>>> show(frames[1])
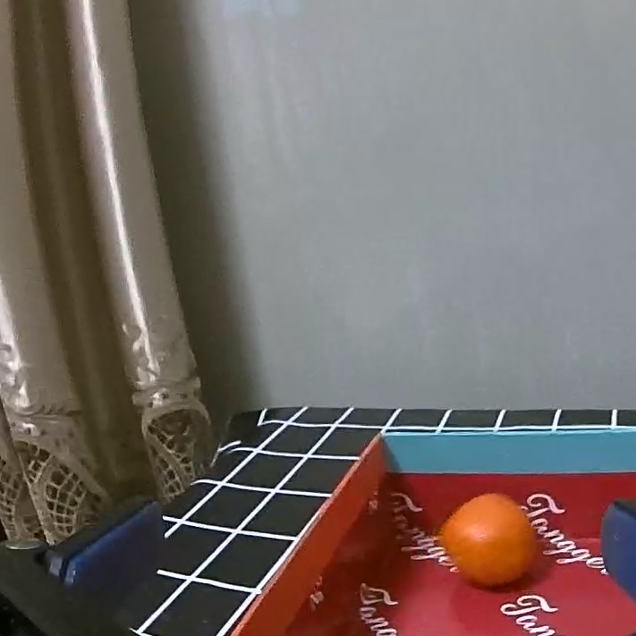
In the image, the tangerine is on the right.
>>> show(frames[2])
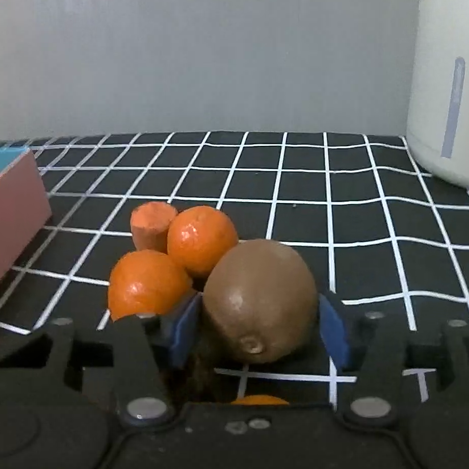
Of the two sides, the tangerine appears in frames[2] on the left.
